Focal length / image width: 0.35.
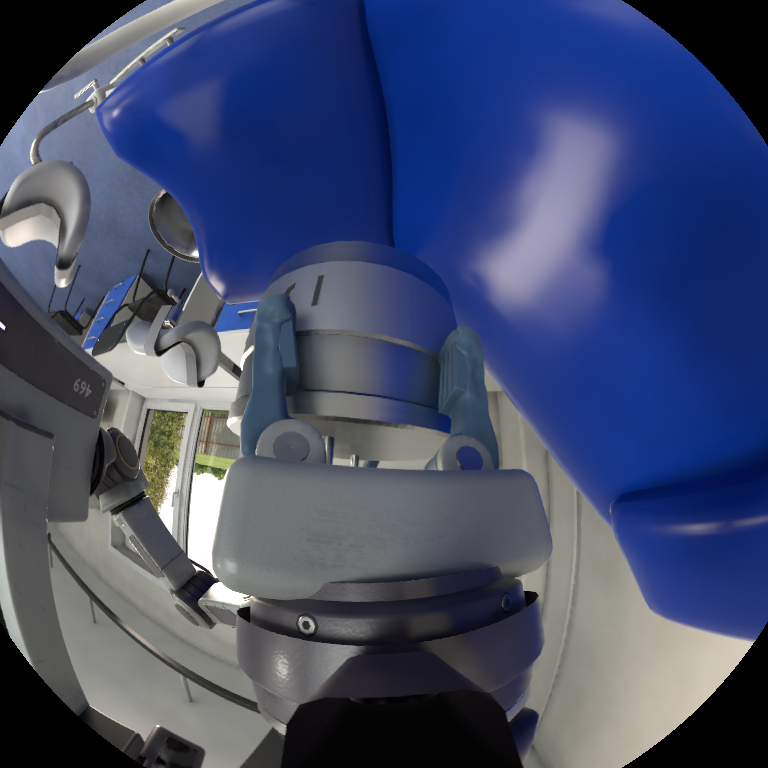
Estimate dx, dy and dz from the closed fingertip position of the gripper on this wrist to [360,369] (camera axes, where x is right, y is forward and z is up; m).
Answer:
(-0.004, -0.012, -0.019)

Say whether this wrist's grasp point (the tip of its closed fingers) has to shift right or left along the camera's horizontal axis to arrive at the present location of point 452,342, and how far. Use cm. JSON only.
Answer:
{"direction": "right", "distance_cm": 3.6}

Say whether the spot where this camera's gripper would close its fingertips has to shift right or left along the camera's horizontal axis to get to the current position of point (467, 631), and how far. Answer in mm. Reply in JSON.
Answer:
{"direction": "right", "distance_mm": 17}

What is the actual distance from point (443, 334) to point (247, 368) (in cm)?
10.2

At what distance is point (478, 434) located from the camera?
0.279 ft

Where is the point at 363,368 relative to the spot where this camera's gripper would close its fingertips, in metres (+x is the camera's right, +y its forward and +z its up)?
(-0.003, -0.012, -0.019)

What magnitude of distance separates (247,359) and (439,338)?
10.1 centimetres

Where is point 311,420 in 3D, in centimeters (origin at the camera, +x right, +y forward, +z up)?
(-2.7, 10.0, -1.4)

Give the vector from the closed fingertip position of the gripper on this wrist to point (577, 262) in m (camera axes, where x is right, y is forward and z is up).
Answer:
(0.177, 0.062, 0.083)

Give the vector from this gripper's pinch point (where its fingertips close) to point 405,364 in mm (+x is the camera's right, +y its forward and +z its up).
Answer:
(14, -5, -17)

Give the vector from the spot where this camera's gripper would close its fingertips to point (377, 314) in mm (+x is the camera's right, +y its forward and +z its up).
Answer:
(2, -4, 5)

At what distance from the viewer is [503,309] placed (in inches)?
12.14

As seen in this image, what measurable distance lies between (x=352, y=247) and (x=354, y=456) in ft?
0.46

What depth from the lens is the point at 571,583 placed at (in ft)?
2.17

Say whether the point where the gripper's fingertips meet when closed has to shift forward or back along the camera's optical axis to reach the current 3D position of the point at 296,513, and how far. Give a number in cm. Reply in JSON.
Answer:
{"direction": "back", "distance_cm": 8.0}

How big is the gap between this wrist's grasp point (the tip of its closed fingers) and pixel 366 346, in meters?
0.01

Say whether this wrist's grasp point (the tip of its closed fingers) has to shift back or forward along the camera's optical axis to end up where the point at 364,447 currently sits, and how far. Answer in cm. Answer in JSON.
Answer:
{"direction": "forward", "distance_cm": 3.5}

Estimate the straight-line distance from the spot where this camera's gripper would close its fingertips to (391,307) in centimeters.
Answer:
1.3

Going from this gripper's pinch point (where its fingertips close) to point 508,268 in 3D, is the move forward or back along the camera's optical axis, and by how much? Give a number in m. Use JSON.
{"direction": "forward", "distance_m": 0.147}

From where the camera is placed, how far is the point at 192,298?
109.3cm
